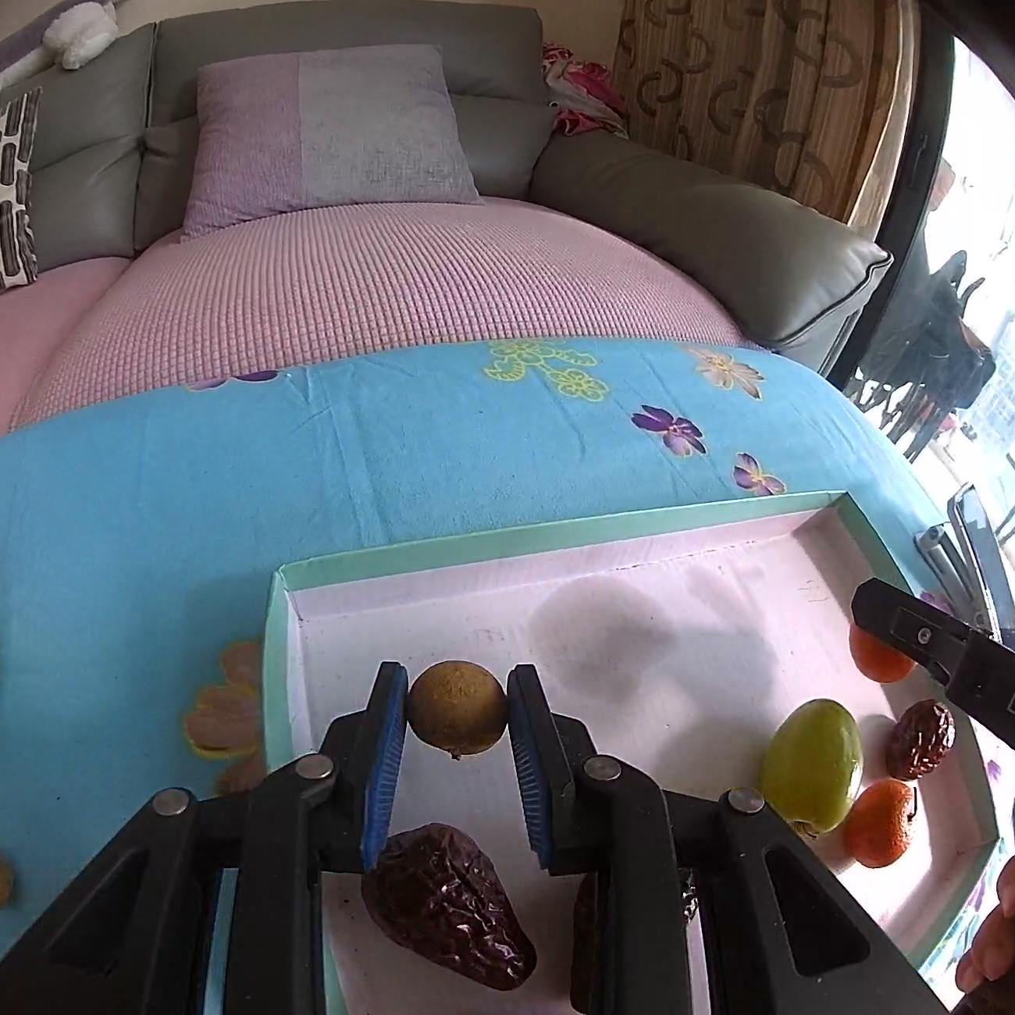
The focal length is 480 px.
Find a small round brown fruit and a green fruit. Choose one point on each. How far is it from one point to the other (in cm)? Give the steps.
Small round brown fruit: pixel (458, 706), depth ≈ 10.3 cm
Green fruit: pixel (814, 759), depth ≈ 10.6 cm
Offset in the image plane ≈ 11.5 cm
Depth offset = 10.6 - 10.3 = 0.3 cm
Total distance = √(offset in the image plane² + depth offset²) = √(11.5² + 0.3²) = 11.5 cm
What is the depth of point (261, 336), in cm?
28.9
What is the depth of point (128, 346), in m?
0.28
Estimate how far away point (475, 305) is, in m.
0.33
